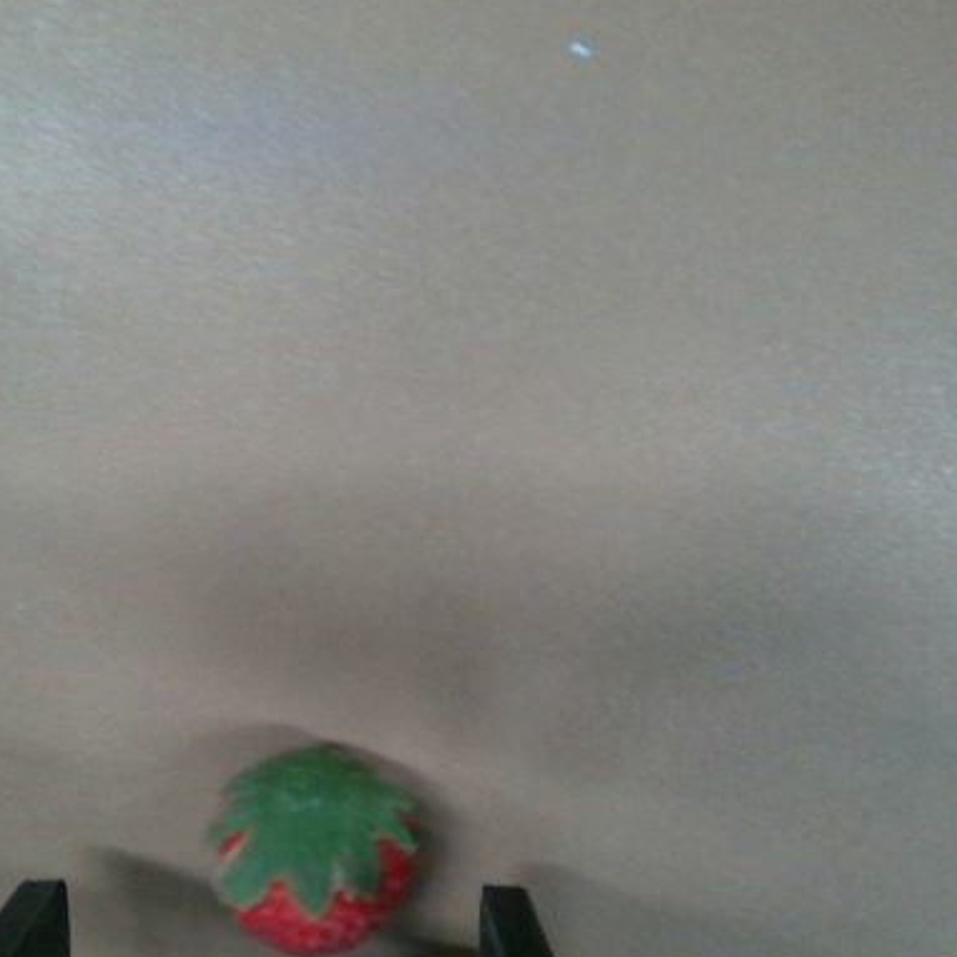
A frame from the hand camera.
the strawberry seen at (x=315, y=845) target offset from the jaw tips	Right 0.01 m, up 0.02 m, back 0.02 m
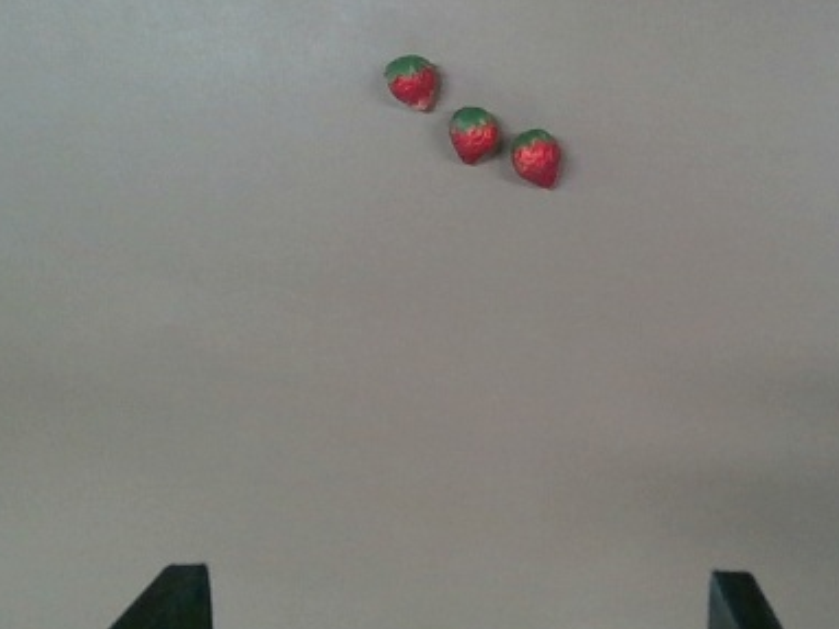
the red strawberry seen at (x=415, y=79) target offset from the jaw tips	Left 0.06 m, up 0.14 m, forward 0.40 m
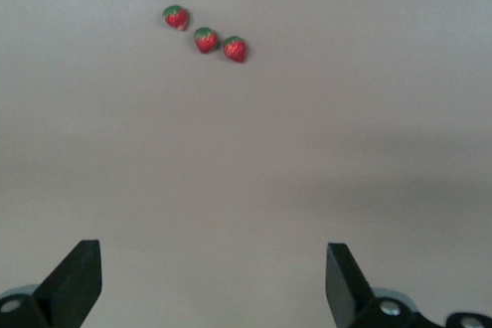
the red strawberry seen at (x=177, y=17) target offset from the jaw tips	Left 0.08 m, up 0.15 m, forward 0.39 m
